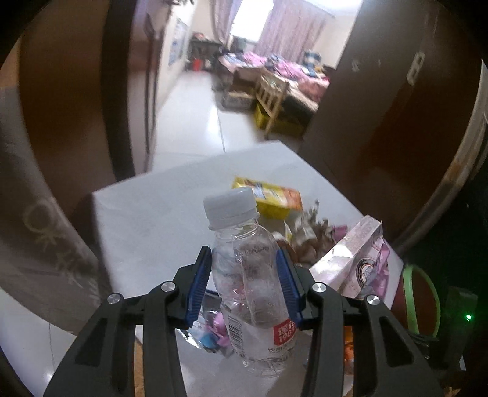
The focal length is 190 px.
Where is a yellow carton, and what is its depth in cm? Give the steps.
Location: (271, 195)
Edges: (262, 216), (270, 183)
Apparent size = √((270 - 262)² + (216 - 183)²) = 34 px
Physical size ≈ 6.9 cm
Depth = focal length × physical size / apparent size = 190 × 6.9 / 34 = 38.6 cm
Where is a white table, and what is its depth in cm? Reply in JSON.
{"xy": [152, 214], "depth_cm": 29.7}
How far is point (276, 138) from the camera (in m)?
1.567
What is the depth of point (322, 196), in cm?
45.2
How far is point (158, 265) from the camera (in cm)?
24.4
